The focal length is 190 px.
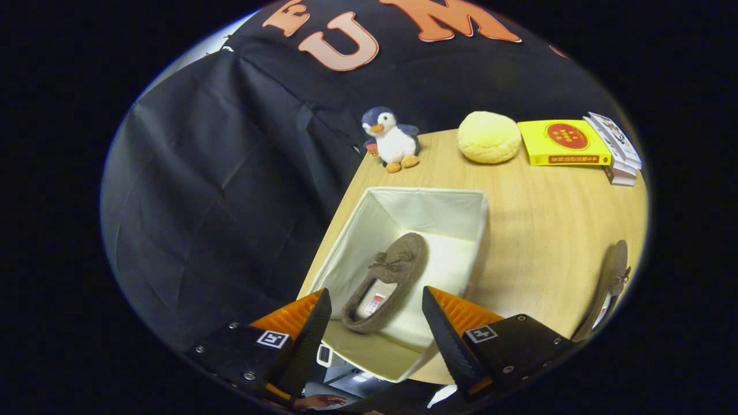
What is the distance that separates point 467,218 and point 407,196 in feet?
0.321

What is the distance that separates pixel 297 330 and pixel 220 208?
73.6cm

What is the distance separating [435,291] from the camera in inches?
5.03

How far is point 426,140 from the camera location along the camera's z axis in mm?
575

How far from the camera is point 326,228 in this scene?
0.989 m

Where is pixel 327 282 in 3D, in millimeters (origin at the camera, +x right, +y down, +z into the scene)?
(-71, 117, 262)

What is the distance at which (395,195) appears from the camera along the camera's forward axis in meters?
0.292

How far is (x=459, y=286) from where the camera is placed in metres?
0.282

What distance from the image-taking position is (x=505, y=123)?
0.310m

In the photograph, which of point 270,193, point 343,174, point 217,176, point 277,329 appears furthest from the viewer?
point 343,174

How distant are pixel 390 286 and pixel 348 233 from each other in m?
0.134

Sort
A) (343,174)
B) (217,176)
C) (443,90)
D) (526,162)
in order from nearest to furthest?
(526,162) < (443,90) < (217,176) < (343,174)

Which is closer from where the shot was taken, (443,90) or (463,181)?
(463,181)

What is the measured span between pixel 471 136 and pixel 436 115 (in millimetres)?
317

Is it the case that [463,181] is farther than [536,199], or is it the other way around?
[463,181]

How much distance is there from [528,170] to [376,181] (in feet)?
1.478

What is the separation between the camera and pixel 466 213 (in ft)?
0.800

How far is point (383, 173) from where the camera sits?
1.992 feet

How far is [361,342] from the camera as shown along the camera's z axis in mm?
227

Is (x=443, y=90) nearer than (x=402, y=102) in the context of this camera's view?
Yes

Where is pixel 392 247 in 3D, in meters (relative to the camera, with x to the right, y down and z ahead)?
(0.036, 0.073, 0.364)

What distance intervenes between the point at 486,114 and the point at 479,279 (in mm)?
430

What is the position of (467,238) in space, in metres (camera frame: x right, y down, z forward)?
(0.170, 0.050, 0.313)
